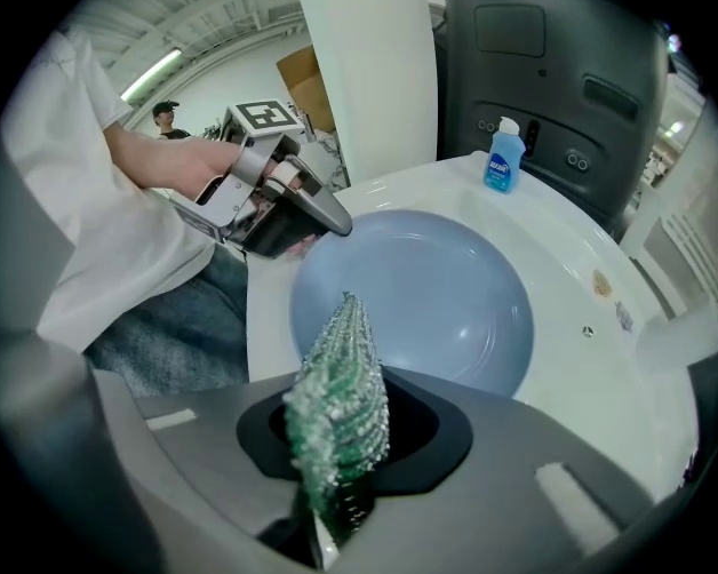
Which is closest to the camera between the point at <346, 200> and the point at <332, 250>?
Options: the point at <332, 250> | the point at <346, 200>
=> the point at <332, 250>
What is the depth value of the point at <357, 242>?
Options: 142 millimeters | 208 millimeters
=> 208 millimeters
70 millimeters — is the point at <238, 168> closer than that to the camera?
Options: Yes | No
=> No
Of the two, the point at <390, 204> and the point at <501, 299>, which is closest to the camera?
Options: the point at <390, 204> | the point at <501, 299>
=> the point at <501, 299>
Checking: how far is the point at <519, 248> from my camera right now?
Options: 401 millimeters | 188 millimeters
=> 188 millimeters
